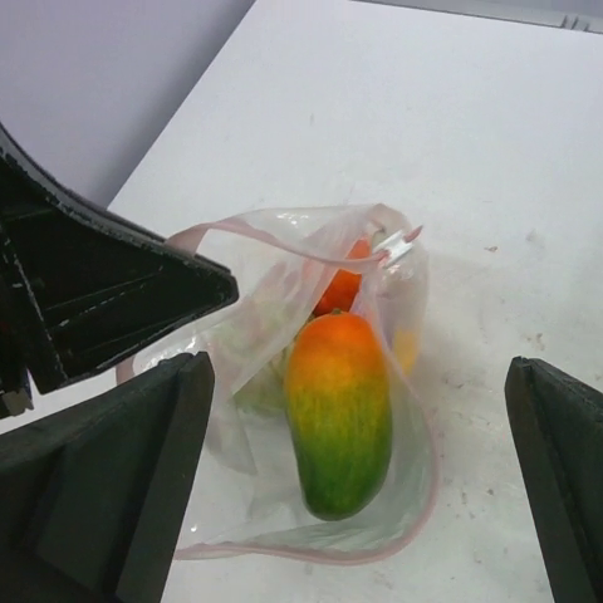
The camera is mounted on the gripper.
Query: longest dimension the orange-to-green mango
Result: About 11.8 cm, I think.
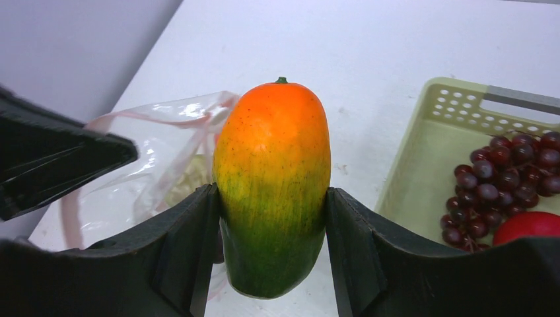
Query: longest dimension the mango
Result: About 10.6 cm, I think.
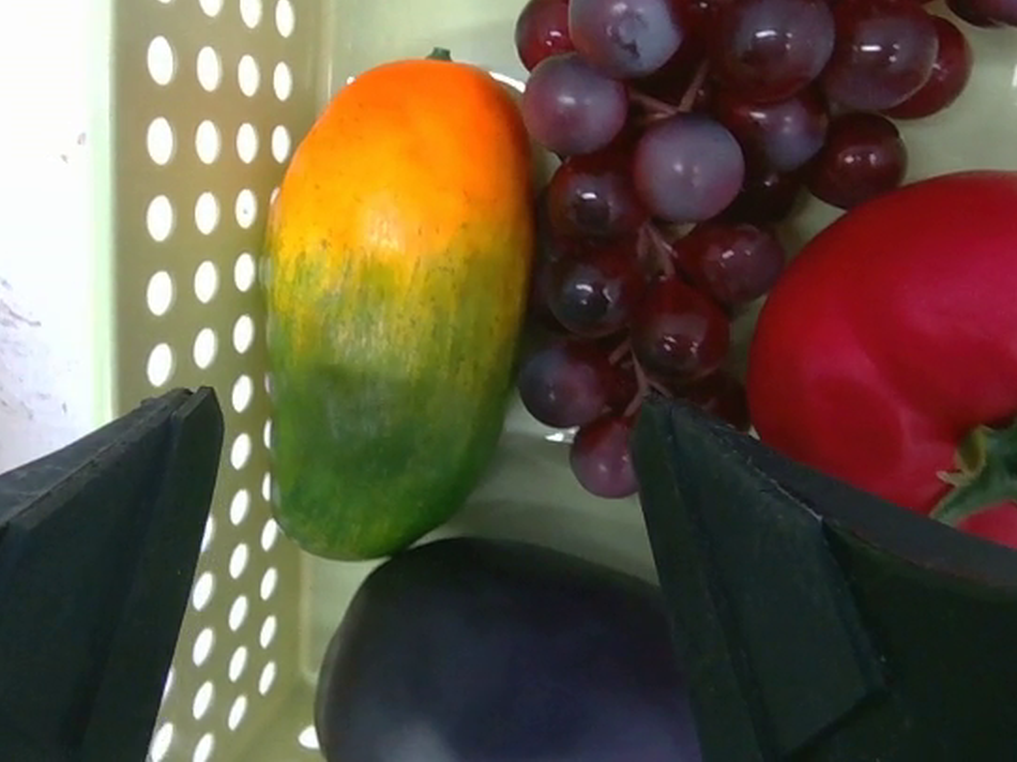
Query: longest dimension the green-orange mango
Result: About 11.1 cm, I think.
